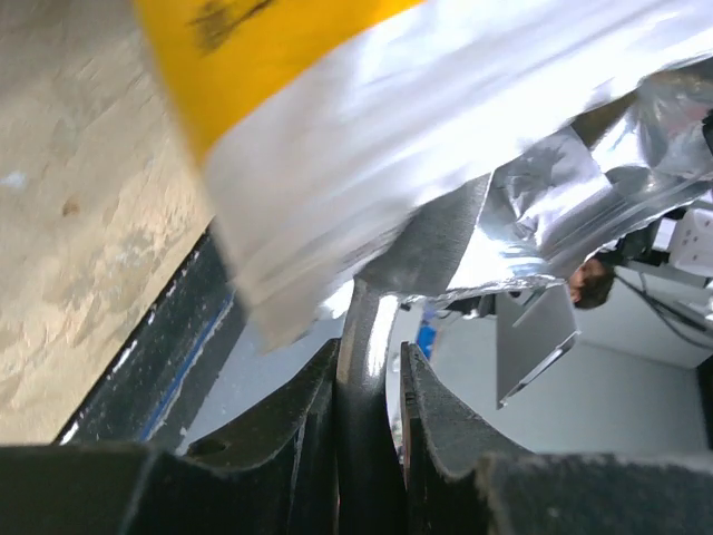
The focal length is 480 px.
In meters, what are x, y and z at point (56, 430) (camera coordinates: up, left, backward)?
(-0.072, 0.131, -0.220)

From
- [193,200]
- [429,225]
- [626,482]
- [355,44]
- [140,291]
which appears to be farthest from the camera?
[193,200]

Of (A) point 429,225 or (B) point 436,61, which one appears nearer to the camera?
(B) point 436,61

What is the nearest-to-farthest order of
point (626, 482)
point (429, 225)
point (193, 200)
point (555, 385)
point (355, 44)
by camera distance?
point (626, 482), point (355, 44), point (429, 225), point (193, 200), point (555, 385)

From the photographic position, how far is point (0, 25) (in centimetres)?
14.8

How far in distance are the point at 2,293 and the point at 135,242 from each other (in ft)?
0.23

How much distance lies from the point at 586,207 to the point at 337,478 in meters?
0.16

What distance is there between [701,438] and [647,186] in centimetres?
388.8

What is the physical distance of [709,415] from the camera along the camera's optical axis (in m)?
3.16

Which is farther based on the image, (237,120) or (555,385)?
(555,385)

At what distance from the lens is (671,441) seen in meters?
3.07

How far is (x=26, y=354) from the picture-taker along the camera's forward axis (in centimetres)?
19.2

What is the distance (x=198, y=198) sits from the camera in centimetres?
28.4

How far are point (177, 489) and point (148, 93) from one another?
0.711 ft

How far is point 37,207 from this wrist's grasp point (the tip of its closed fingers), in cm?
13.0

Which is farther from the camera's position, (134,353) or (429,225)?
(134,353)

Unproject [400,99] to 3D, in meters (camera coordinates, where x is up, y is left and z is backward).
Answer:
(0.025, -0.007, -0.071)

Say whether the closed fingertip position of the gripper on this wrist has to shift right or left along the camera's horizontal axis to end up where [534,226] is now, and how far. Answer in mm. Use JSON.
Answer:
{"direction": "right", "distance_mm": 68}

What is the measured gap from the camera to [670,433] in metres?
3.12

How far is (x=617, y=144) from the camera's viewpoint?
19.2 centimetres

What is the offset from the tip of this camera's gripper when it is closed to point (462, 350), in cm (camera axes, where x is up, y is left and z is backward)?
(-58.1, -77.7, -330.1)

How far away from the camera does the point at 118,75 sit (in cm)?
19.7

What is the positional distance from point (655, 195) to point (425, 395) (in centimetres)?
17.0

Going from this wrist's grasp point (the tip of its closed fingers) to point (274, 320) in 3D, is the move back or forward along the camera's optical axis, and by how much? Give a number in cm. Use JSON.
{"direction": "back", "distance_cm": 6.1}

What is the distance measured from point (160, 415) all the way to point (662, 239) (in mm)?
494

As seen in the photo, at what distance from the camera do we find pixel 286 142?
0.07m

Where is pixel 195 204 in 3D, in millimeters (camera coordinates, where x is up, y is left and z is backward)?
(36, 91, -282)
